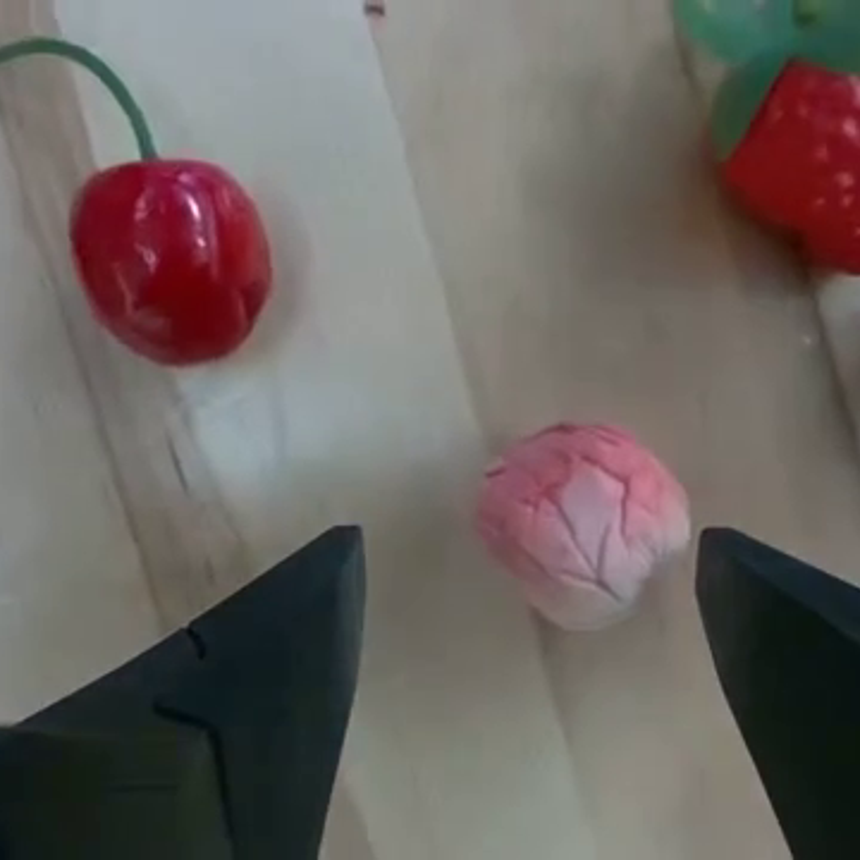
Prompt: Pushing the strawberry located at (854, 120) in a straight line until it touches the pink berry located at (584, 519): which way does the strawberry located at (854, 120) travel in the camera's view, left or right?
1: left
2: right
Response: 1: left

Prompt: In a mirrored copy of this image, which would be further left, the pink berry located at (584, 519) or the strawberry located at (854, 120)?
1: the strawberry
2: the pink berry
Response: 1: the strawberry

